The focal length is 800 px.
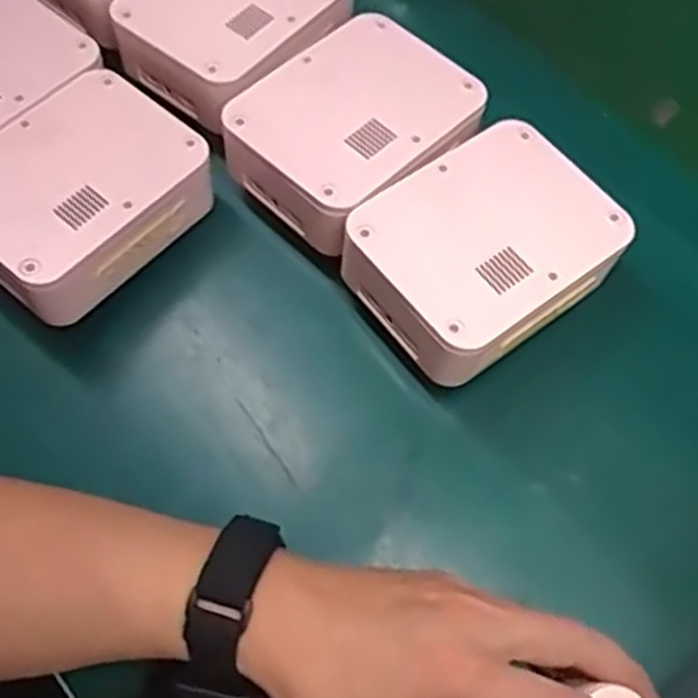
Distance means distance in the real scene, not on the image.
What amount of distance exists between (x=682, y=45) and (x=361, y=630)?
1.409 ft

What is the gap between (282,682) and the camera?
318 mm

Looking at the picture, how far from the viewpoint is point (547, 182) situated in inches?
16.71

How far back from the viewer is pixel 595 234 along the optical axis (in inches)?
16.09

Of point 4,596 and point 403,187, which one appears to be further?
point 403,187

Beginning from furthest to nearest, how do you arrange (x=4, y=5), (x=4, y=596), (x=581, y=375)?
(x=4, y=5) > (x=581, y=375) > (x=4, y=596)

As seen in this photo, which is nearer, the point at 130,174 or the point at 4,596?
the point at 4,596

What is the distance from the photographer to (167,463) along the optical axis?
0.430 m

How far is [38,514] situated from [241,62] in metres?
0.265

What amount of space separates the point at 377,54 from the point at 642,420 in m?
0.253

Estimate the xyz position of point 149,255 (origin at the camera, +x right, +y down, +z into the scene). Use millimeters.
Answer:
(-113, -53, 450)

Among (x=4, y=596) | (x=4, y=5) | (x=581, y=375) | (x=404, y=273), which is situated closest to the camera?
(x=4, y=596)

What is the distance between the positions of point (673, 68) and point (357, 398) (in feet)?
1.007

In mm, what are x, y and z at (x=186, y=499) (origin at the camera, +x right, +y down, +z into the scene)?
(-86, 80, 423)

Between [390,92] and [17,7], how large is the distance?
0.786 ft

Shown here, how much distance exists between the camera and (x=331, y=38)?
18.45 inches

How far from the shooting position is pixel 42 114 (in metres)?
0.447

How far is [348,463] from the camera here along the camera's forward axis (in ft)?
1.371

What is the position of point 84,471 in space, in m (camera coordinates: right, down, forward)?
(-0.146, 0.068, 0.440)

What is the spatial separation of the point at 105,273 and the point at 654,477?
0.309 metres

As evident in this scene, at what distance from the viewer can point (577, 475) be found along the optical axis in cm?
41.1

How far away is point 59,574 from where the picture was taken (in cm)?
33.4

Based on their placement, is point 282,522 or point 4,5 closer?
point 282,522
